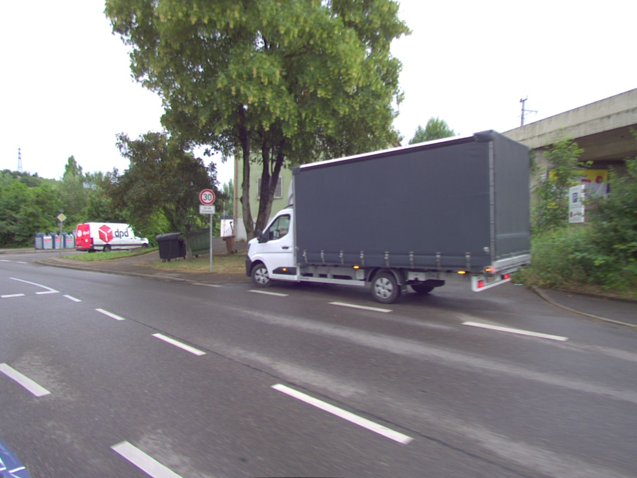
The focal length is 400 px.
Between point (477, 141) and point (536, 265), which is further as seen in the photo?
point (536, 265)

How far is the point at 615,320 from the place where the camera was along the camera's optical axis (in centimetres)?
690

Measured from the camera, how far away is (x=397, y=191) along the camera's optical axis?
8.33 m

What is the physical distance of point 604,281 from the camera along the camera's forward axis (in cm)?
915

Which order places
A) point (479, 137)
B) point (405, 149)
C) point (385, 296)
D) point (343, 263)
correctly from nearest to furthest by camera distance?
point (479, 137)
point (405, 149)
point (385, 296)
point (343, 263)

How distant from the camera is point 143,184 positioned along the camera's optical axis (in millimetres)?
16577

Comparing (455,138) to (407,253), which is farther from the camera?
(407,253)

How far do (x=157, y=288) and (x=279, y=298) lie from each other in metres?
4.65

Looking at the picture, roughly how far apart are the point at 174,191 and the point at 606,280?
15.6 m

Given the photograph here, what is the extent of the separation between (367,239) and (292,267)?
264 centimetres

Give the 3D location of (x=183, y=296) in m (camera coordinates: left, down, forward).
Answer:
(3.44, 1.42, 9.98)

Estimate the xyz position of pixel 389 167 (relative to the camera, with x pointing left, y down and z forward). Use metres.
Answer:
(-1.48, -1.45, 8.41)

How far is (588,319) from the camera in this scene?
7.14m

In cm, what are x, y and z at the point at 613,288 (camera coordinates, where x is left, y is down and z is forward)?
(-626, 102, 876)

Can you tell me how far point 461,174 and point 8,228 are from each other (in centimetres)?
5474

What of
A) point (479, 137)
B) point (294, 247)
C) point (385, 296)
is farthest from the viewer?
point (294, 247)

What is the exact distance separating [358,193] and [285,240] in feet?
8.92

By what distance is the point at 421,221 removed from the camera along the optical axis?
7.94 metres

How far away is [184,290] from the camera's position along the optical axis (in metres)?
10.9

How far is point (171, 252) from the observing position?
19576 mm

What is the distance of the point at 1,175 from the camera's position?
54.7 metres

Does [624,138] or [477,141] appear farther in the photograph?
[624,138]

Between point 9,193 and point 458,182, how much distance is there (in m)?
64.6
